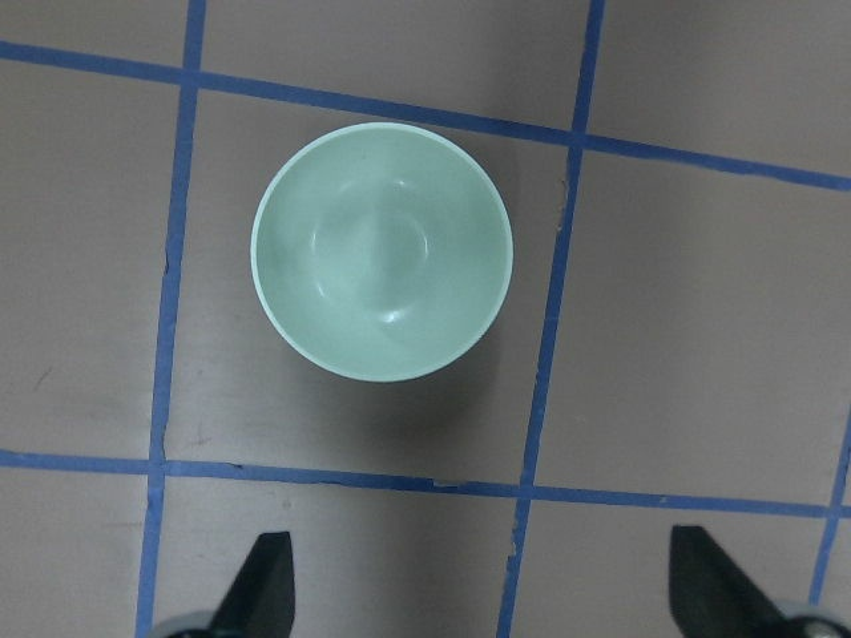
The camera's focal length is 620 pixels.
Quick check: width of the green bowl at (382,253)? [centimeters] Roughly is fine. 14 cm
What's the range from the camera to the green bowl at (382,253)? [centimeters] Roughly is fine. 39 cm
